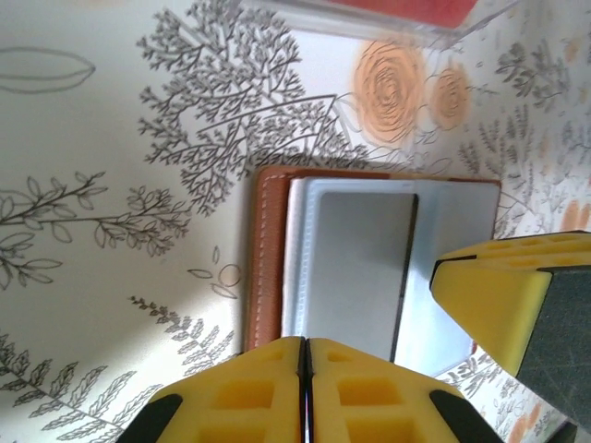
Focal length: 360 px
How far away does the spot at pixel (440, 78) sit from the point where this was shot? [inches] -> 6.0 inches
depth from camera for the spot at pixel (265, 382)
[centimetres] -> 6.9 centimetres
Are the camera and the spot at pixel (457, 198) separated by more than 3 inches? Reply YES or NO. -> YES
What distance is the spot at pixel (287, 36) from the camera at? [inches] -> 4.1 inches
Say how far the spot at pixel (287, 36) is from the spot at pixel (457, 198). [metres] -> 0.105 metres
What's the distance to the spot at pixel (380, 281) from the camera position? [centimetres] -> 14.2 centimetres
